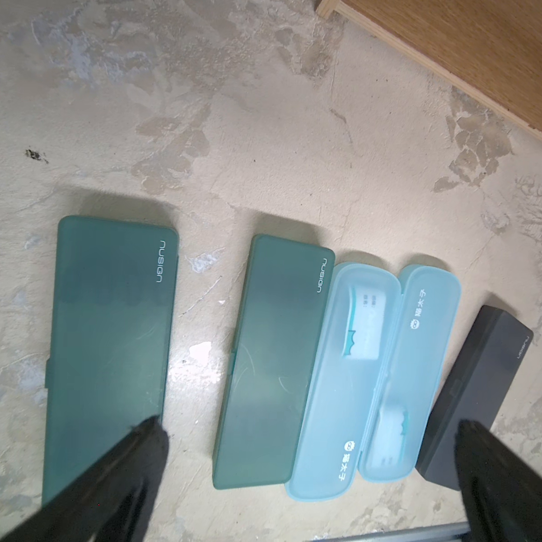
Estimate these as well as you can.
The separation between the fingertips and the blue lid at (431, 287) measures 241 mm.
